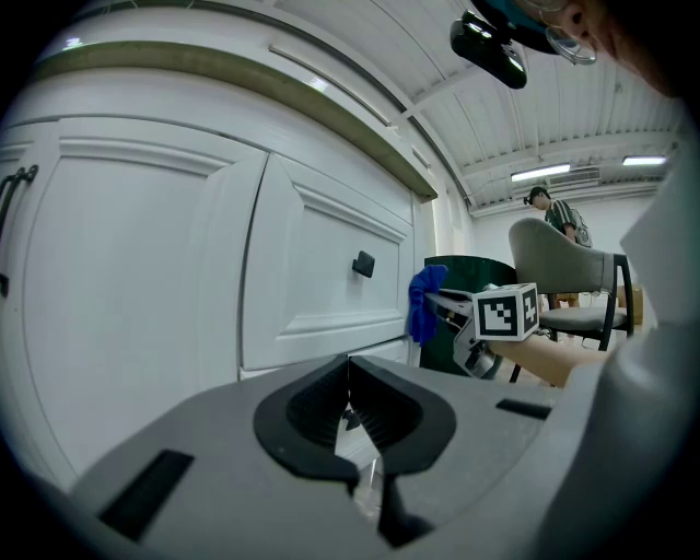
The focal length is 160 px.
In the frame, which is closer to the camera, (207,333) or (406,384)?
(406,384)

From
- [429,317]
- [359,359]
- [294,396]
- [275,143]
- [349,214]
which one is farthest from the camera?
[429,317]

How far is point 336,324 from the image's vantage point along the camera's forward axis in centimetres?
19.5

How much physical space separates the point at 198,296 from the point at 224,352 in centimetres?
5.2

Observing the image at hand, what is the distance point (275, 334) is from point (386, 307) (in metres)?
0.182

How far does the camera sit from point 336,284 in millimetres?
205

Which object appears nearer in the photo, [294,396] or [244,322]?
[294,396]

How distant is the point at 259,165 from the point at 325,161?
0.297 ft

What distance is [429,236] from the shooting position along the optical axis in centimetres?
187.1

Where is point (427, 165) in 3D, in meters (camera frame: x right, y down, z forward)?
(1.180, -1.709, 2.072)

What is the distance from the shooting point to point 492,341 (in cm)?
19.7

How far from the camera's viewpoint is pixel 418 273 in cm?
31.4

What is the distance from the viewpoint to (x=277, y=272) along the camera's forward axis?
15.1 cm

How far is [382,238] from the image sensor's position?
0.873 ft

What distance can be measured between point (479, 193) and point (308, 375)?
440.4 centimetres

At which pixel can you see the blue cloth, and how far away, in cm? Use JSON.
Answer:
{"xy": [422, 306], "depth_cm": 29.7}

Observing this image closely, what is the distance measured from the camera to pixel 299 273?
17.0 cm

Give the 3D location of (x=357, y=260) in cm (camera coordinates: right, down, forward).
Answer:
(1.1, -2.3, 21.0)
